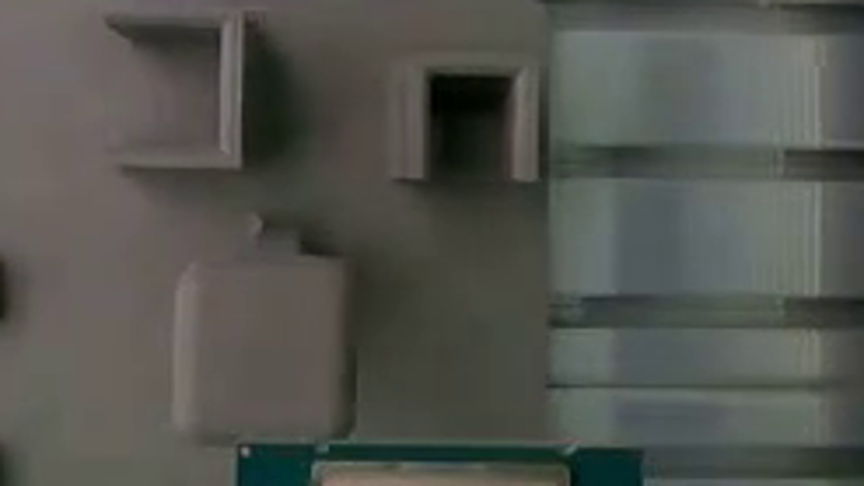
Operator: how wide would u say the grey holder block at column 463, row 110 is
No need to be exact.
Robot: 4cm
